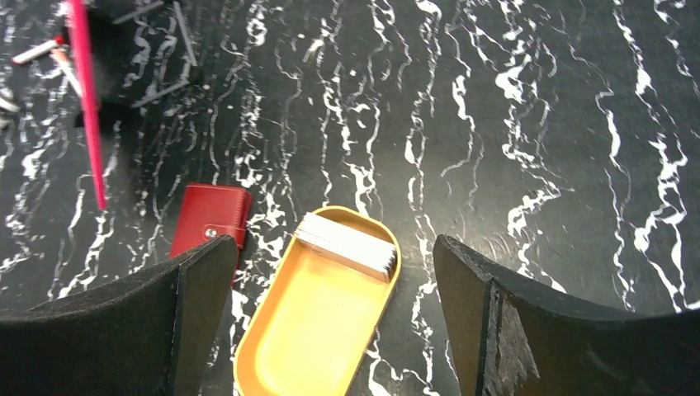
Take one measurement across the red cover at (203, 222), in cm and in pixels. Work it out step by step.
True size ≈ 7.4 cm
Opposite edges: (179, 218), (245, 229)
Apparent size = √((245 - 179)² + (229 - 218)²) = 67 px
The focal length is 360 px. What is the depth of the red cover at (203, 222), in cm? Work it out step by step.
Distance from the camera = focal length · true size / apparent size = 360 · 7.4 / 67 = 39.8 cm
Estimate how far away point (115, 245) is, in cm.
41.4
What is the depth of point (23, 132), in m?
0.486
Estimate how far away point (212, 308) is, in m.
0.124
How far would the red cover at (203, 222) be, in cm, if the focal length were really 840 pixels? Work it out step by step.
Distance from the camera = focal length · true size / apparent size = 840 · 7.4 / 67 = 92.8 cm
